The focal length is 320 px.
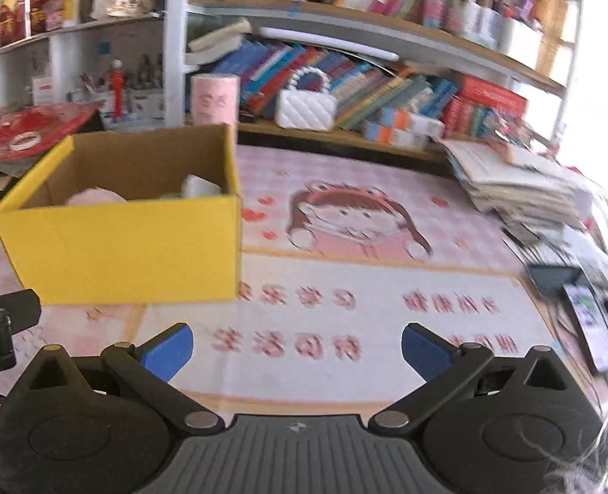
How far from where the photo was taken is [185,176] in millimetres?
435

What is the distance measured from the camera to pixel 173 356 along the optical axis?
104 mm

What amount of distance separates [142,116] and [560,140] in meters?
1.128

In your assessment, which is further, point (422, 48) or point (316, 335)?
point (422, 48)

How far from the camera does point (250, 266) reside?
1.207 feet

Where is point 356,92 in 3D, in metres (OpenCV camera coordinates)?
(0.125, -0.361, 0.691)

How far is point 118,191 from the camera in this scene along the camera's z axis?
0.421 m

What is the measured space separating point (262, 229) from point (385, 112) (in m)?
0.444

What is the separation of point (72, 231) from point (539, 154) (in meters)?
0.988

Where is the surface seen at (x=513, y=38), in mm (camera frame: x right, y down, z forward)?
(466, -458, 489)

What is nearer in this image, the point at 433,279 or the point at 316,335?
the point at 316,335

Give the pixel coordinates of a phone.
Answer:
[590,321]

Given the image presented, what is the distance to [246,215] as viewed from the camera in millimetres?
453

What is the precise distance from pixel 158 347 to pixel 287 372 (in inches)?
7.38

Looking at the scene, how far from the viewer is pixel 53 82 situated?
24.33 inches

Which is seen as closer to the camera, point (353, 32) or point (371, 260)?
point (371, 260)

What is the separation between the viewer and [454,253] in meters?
0.452

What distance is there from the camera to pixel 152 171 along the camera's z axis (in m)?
0.417
